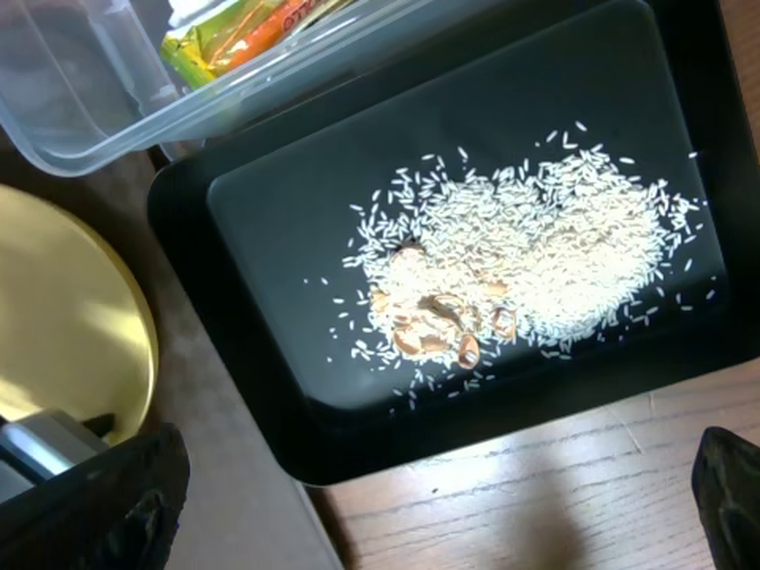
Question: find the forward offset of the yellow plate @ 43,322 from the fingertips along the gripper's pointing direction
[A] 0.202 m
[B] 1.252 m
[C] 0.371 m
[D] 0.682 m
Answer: A

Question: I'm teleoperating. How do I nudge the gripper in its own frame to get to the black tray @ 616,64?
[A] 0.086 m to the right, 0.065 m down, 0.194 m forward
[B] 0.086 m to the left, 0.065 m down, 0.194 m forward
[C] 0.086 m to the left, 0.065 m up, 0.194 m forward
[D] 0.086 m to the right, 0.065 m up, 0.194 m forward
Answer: D

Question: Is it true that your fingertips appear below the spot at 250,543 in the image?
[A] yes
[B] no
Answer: B

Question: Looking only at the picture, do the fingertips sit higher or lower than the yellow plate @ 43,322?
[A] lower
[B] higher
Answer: A

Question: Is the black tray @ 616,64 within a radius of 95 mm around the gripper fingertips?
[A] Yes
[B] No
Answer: B

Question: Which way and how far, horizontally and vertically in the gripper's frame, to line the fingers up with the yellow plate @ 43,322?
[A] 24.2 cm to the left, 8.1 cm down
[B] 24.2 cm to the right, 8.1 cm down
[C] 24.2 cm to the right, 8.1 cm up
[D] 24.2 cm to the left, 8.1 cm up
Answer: A

